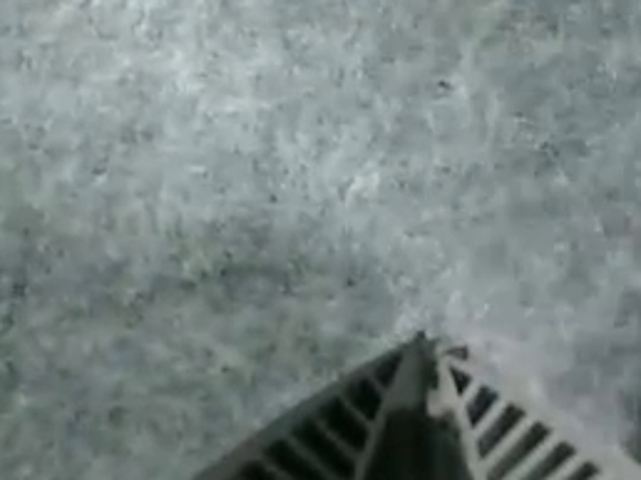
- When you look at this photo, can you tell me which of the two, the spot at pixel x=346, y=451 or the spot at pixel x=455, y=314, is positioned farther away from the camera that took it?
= spot at pixel x=455, y=314
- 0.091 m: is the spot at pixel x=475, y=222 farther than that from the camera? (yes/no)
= yes
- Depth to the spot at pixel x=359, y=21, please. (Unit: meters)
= 0.161
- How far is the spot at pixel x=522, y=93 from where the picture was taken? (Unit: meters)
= 0.154
